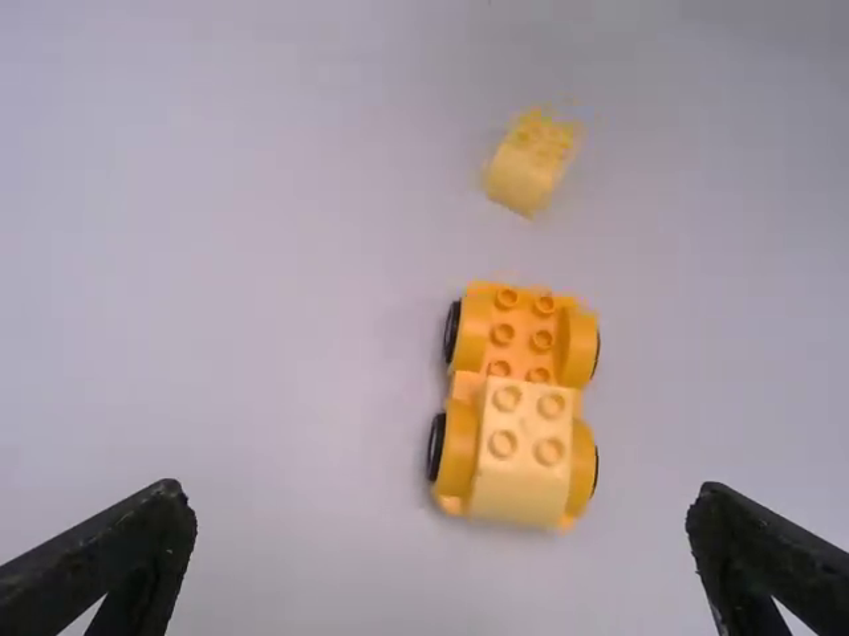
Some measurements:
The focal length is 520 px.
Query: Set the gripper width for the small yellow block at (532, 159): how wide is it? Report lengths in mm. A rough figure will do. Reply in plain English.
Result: roughly 34 mm
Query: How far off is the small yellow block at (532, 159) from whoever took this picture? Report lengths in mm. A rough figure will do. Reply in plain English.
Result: Its depth is about 250 mm.
